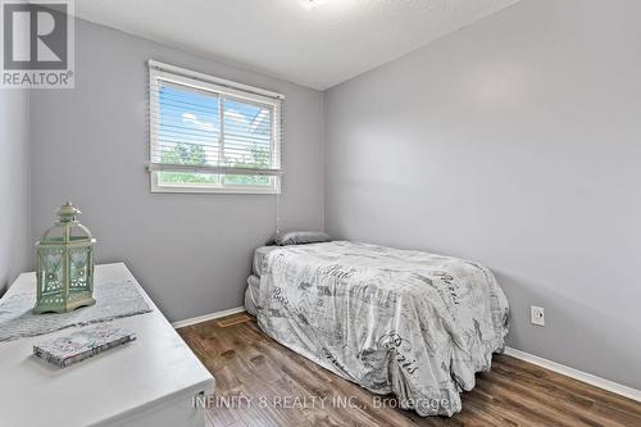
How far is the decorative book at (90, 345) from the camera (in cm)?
78.9
